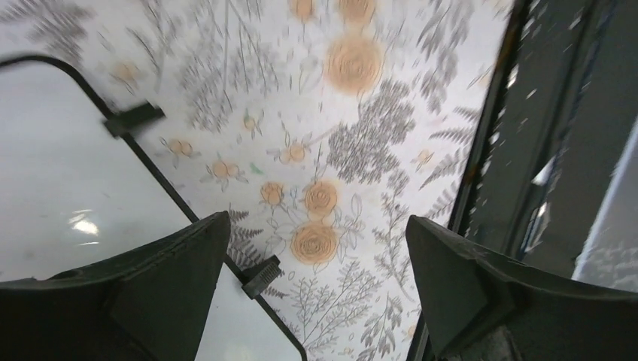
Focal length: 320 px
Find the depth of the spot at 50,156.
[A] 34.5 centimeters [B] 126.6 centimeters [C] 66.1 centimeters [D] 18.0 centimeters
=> [D] 18.0 centimeters
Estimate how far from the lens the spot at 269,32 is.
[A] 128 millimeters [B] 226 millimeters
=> [B] 226 millimeters
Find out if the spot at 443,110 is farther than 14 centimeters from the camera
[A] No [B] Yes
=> [B] Yes
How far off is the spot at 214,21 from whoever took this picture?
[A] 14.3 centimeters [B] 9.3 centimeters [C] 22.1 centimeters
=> [C] 22.1 centimeters
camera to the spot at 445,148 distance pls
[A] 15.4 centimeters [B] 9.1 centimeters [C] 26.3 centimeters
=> [C] 26.3 centimeters
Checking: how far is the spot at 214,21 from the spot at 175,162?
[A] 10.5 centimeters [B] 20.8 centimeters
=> [A] 10.5 centimeters
